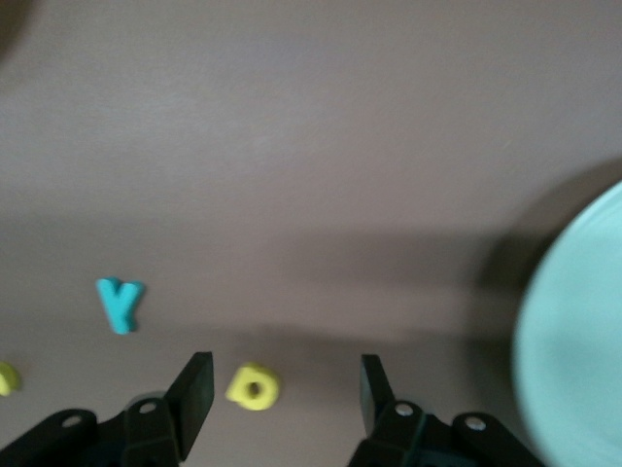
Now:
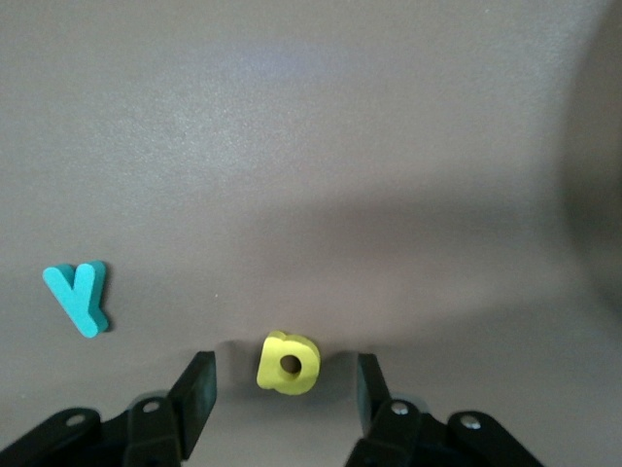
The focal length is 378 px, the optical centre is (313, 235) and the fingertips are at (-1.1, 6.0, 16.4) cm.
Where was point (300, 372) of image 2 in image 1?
[262, 396]
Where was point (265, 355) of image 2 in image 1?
[239, 378]
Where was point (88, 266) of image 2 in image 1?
[132, 285]
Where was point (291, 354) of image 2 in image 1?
[257, 382]
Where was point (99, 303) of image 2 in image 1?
[133, 310]
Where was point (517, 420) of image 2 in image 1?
out of view
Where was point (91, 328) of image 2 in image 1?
[122, 328]
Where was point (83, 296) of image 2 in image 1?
[122, 304]
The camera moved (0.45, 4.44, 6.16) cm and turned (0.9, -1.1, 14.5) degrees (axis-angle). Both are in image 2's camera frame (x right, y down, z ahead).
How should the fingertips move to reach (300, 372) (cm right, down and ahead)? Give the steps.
Match in image 1: (262, 396)
Lens distortion: small
Without the rotation = (262, 396) rotated by (-0.9, 1.1, -14.5) degrees = (312, 410)
Shift in y = 410 - 372 = 38 px
Pixels from centre = 410 - 235 = 175 px
Depth = (focal length * move down - pixels from centre * move ahead) / shift = (378 * 4.44 - 175 * 6.16) / 38 = (1678.32 - 1078) / 38 = 600.32 / 38 = 15.8 cm
Right of the camera = (x - centre x) * depth / focal length = (300 - 313) * 15.8 / 378 = -0.5 cm
Down from the camera = (y - centre y) * depth / focal length = (372 - 235) * 15.8 / 378 = 5.7 cm
From the fingertips = (right, down, depth) - fingertips = (-0.5, 5.7, 15.8) - (-1.1, 6.0, 16.4) = (0.6, -0.3, -0.6) cm
Is that point where the fingertips would close? yes
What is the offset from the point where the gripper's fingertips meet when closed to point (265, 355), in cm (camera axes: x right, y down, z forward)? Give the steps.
Match in image 1: (239, 378)
Lens distortion: small
Without the rotation = (239, 378) rotated by (-0.9, 1.1, -14.5) degrees = (285, 398)
Shift in y = 398 - 355 = 43 px
Pixels from centre = 398 - 235 = 163 px
Depth = (focal length * move down - pixels from centre * move ahead) / shift = (378 * 4.44 - 163 * 6.16) / 43 = (1678.32 - 1004.08) / 43 = 674.24 / 43 = 15.7 cm
Right of the camera = (x - centre x) * depth / focal length = (265 - 313) * 15.7 / 378 = -2.0 cm
Down from the camera = (y - centre y) * depth / focal length = (355 - 235) * 15.7 / 378 = 5.0 cm
From the fingertips = (right, down, depth) - fingertips = (-2.0, 5.0, 15.7) - (-1.1, 6.0, 16.4) = (-0.9, -1.0, -0.7) cm
Is that point where the fingertips would close? yes
